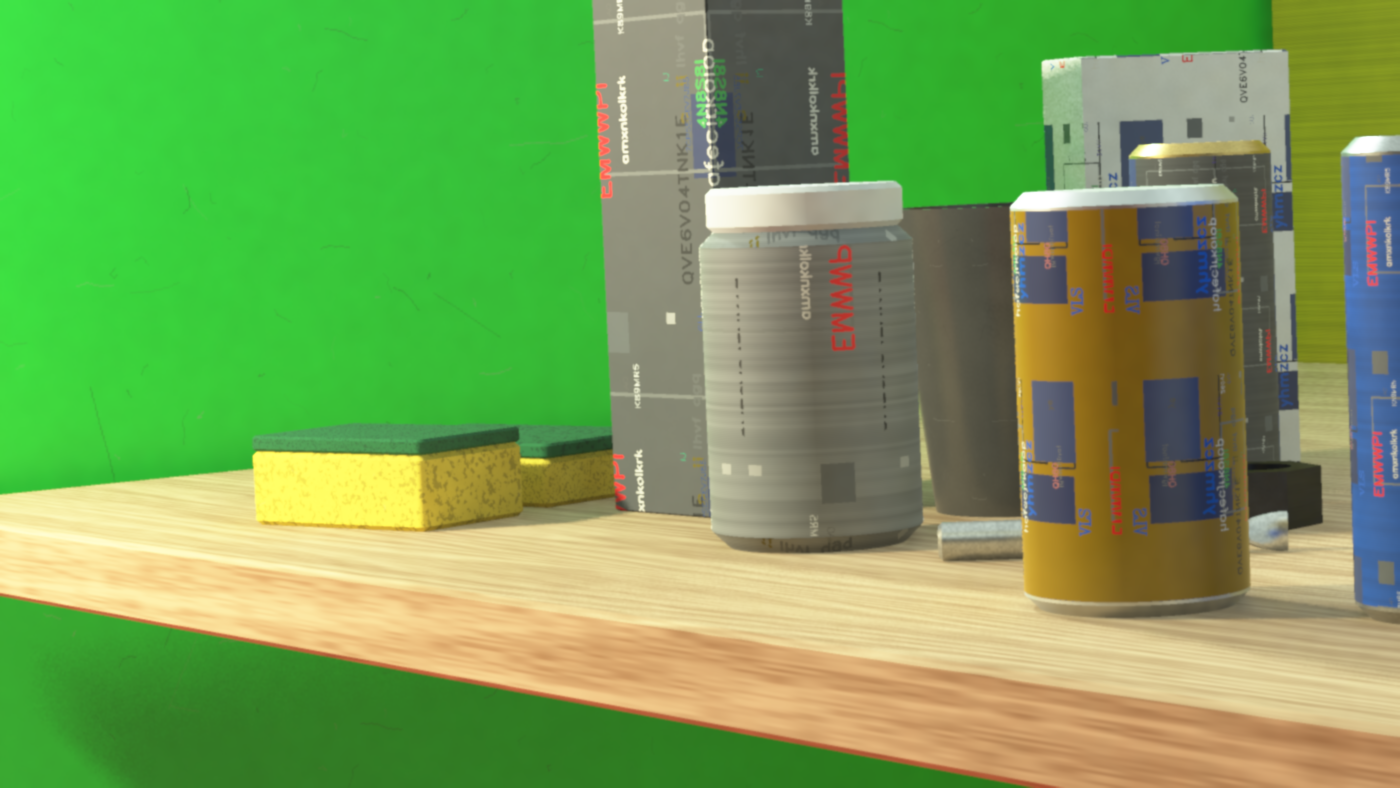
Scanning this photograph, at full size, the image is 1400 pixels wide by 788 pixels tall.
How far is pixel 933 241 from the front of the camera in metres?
1.22

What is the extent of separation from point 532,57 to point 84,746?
1.351ft

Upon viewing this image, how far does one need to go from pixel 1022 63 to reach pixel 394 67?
1.349 feet

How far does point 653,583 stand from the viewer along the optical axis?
42.64 inches

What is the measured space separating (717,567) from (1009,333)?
0.17 meters

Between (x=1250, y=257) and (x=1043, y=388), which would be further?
(x=1250, y=257)

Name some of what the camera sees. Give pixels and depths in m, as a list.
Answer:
- sponge [388,476]: 1.273 m
- jar [810,368]: 1.135 m

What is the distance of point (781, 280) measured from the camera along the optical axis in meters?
1.14

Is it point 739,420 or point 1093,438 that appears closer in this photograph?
point 1093,438

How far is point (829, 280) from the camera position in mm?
1134

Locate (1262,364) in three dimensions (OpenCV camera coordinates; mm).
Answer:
(210, -11, 1251)

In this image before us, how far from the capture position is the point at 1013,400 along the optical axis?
122.1cm

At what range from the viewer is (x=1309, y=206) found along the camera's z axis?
1974 mm

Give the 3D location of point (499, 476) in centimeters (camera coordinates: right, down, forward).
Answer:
(-7.8, 3.2, 129.8)

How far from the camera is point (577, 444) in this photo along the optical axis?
1346 millimetres

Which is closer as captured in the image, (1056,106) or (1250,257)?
(1250,257)

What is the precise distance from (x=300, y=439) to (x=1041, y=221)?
43.1cm

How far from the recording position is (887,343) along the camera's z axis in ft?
3.76
